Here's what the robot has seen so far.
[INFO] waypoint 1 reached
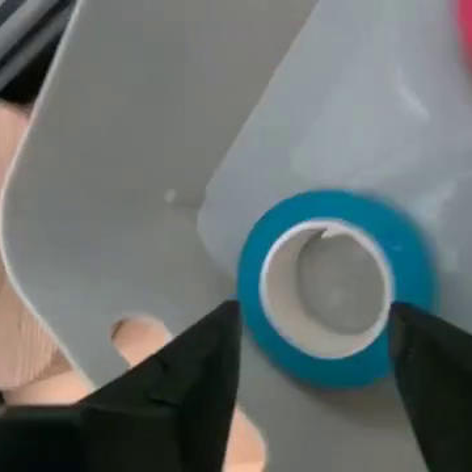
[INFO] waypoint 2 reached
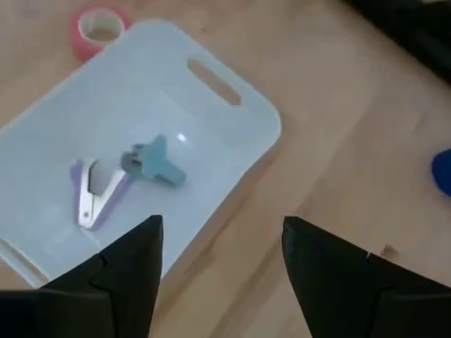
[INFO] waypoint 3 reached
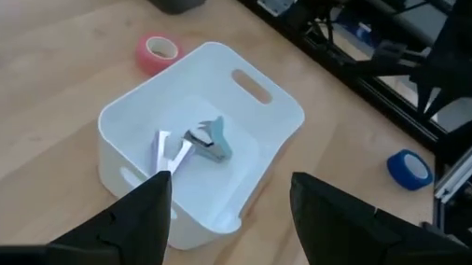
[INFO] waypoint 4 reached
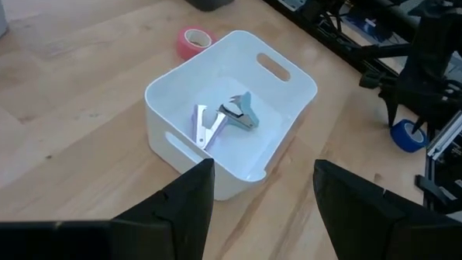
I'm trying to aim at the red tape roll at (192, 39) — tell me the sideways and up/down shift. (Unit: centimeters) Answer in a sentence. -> Along its own axes, the gripper should go toward the red tape roll at (192, 39) by 8.6 cm left and 4.3 cm up.
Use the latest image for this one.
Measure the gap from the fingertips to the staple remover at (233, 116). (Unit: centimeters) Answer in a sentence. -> The staple remover at (233, 116) sits 22.5 cm from the gripper's fingertips.
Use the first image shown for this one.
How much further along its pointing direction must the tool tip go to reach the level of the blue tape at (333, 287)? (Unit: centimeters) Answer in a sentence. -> The forward distance from the fingertips along the approach axis to the blue tape at (333, 287) is 3.5 cm.
